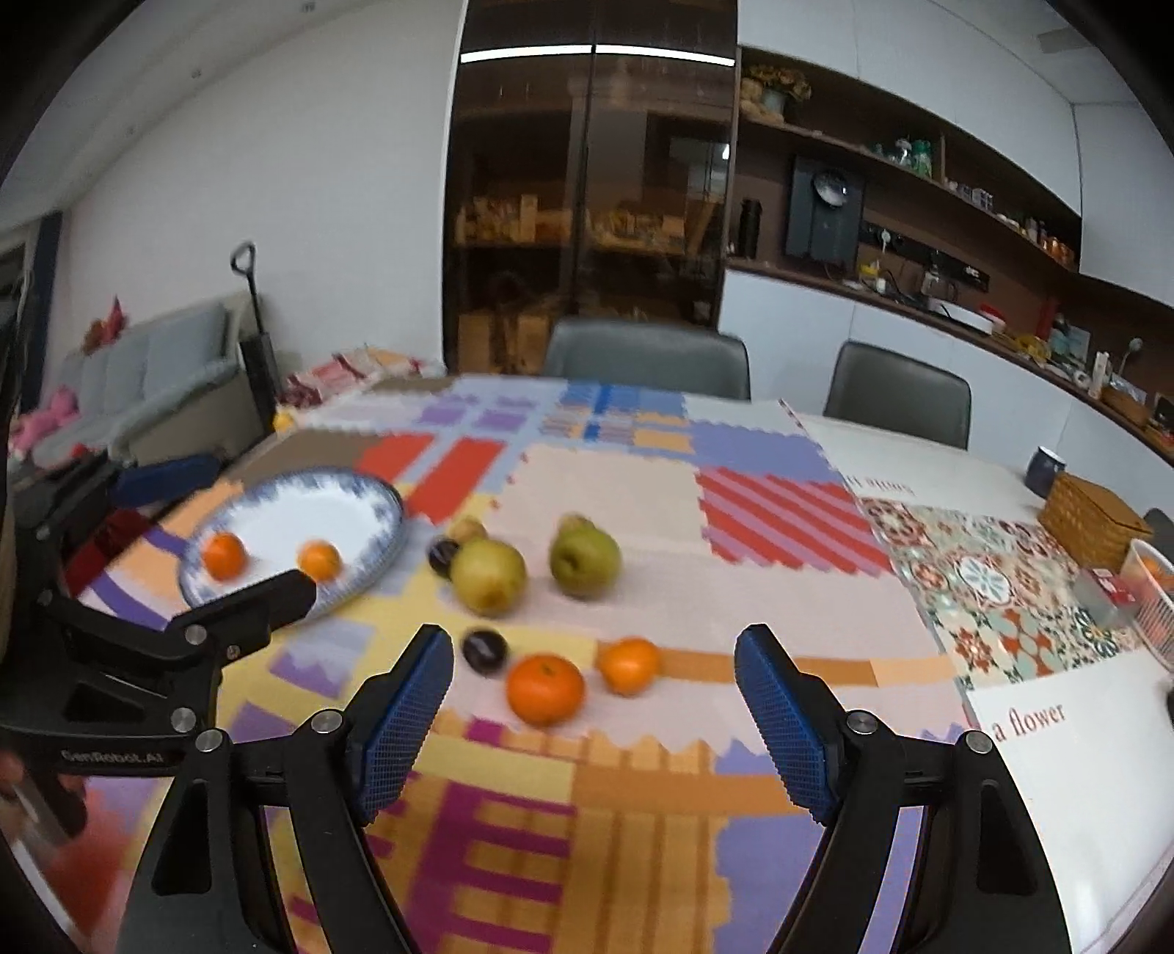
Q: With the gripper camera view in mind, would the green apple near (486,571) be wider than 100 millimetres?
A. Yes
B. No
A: B
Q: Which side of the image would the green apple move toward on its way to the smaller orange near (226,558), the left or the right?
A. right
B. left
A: B
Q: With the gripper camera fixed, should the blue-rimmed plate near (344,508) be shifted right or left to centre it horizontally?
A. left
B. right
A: B
